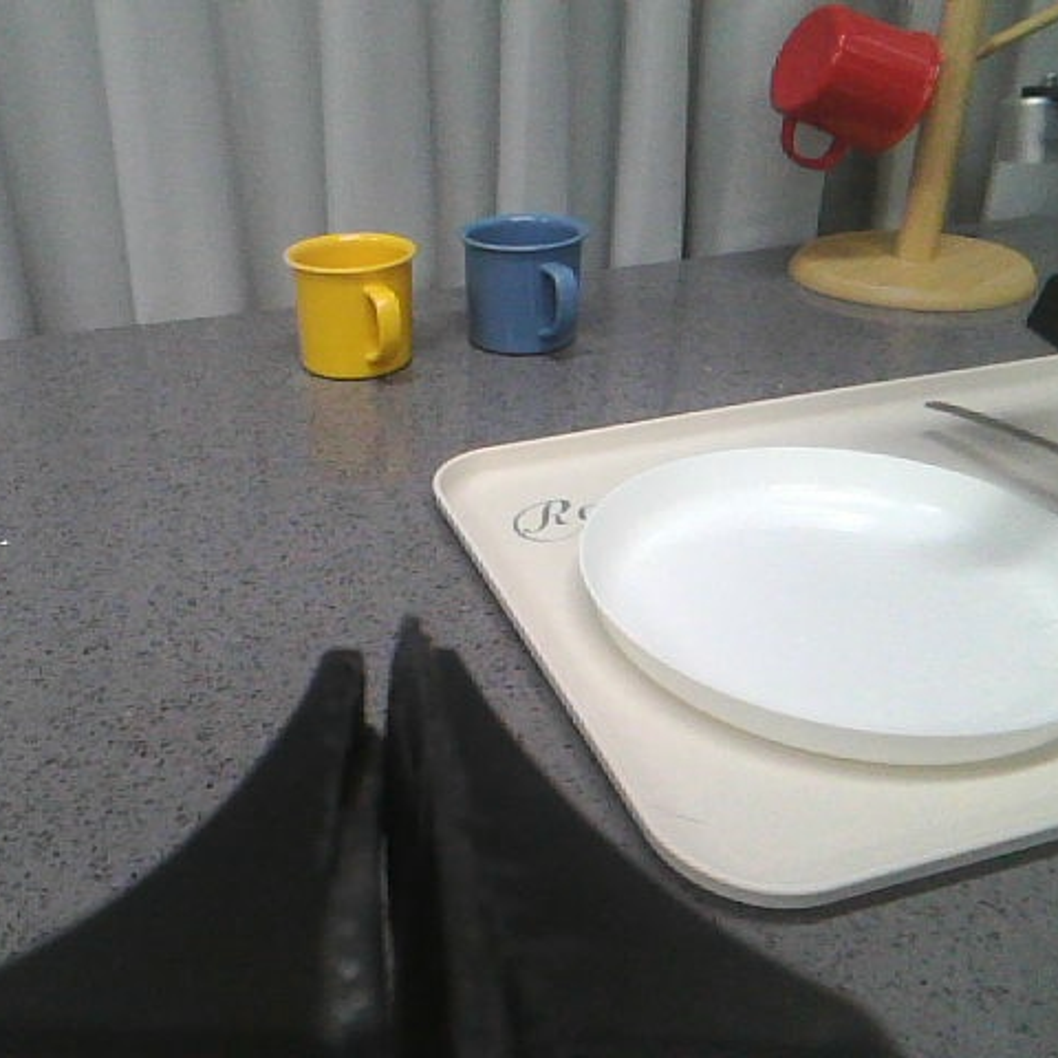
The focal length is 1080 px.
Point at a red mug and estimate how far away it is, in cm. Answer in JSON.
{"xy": [858, 76], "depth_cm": 63.8}
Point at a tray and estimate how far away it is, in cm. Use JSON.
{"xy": [770, 825], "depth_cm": 31.0}
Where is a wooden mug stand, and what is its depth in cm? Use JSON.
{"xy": [926, 270], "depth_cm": 72.3}
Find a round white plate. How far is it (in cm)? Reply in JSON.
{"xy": [847, 605], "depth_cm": 40.1}
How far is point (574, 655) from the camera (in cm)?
38.4
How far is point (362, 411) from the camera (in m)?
0.594
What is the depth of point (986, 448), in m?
0.515
